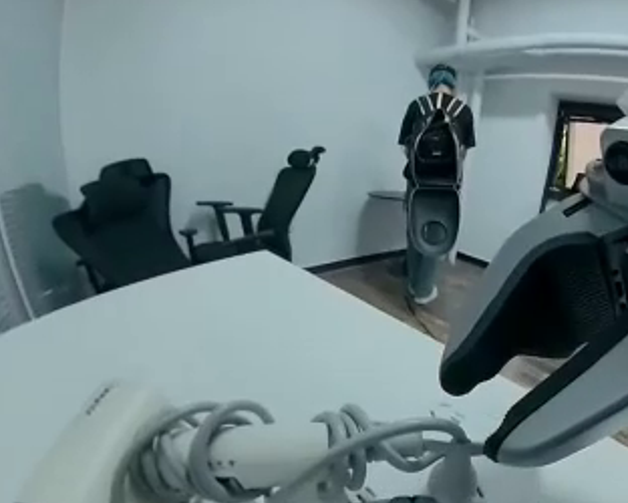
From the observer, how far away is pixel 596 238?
0.092 m

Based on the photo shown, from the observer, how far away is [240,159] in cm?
233.1

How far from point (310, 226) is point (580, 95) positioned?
262.5 cm

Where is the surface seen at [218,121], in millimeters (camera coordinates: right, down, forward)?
(-670, -900, 2194)

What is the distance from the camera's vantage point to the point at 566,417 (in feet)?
0.199

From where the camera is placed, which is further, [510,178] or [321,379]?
[510,178]

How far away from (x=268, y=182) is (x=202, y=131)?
59.6cm

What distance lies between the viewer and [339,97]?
2.554m

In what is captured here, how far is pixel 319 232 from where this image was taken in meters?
2.790

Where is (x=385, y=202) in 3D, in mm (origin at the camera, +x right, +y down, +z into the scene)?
(692, -511, 3069)

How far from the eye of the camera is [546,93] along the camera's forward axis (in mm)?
2190

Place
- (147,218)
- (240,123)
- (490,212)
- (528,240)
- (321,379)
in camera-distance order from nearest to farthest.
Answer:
(528,240) → (321,379) → (147,218) → (240,123) → (490,212)

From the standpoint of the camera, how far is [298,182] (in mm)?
2085

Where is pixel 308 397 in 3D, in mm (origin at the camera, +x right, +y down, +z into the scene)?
(-10, 130, 256)

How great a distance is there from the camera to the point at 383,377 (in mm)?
274

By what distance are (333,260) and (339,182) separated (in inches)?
28.05

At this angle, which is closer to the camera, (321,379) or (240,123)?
(321,379)

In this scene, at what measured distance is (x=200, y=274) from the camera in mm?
600

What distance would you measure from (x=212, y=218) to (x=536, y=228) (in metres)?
2.374

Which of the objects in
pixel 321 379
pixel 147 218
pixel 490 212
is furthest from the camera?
pixel 490 212

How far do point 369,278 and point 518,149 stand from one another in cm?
187.5

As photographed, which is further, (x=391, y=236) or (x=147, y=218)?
(x=391, y=236)

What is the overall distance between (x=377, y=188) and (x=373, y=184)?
0.205 ft
